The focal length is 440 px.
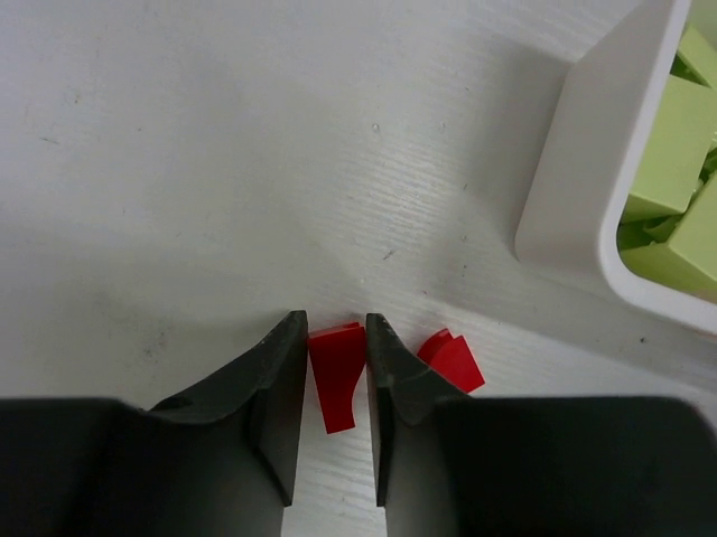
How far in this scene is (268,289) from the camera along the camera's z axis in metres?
0.15

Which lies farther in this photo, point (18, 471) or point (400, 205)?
point (400, 205)

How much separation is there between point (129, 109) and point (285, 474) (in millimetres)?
122

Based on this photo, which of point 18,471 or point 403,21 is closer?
point 18,471

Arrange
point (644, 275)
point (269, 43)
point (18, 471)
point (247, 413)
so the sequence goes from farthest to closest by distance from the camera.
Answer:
point (269, 43), point (644, 275), point (247, 413), point (18, 471)

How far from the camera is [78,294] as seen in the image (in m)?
0.14

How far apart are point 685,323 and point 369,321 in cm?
8.4

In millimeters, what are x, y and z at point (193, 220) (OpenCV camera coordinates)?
(-56, -18, 145)

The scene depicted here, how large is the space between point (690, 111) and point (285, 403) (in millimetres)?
122

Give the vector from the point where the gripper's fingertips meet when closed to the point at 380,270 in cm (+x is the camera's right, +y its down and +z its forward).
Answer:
(1.3, -1.8, 0.7)

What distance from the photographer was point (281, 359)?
3.96 inches

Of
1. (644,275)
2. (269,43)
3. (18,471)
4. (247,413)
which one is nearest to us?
(18,471)

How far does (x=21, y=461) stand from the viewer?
30 mm

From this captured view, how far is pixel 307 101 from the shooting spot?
14.9 cm

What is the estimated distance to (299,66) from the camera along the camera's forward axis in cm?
14.9

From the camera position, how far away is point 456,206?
0.16m

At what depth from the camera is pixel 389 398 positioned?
0.08 metres

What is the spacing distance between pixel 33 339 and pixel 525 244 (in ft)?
0.54

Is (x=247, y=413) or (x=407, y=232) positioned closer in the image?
(x=247, y=413)

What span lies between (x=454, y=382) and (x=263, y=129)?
107 millimetres

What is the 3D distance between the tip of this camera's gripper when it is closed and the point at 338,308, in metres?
0.007

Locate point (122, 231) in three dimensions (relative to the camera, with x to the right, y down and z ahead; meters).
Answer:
(-0.078, -0.014, 0.142)

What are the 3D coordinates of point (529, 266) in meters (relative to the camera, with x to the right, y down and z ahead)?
(0.060, -0.003, 0.156)

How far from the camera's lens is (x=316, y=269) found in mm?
152

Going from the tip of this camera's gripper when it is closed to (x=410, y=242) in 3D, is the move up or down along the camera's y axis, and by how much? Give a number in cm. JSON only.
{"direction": "up", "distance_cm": 2.8}

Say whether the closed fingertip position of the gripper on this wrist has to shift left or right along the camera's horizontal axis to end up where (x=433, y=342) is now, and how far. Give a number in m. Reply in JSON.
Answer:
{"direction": "right", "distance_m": 0.031}

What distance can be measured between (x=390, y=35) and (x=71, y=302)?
14.0 centimetres
